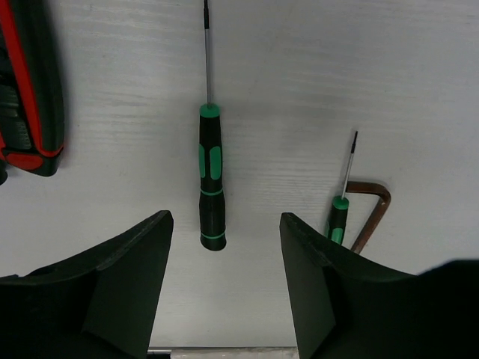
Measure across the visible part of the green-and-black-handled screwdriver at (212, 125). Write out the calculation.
Physical size ≈ 1.0 cm
Opposite edges: (200, 125), (220, 125)
Size in the image = 220 − 200 = 20 px
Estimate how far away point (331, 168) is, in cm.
17.6
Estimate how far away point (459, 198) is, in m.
0.197
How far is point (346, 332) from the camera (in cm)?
6.4
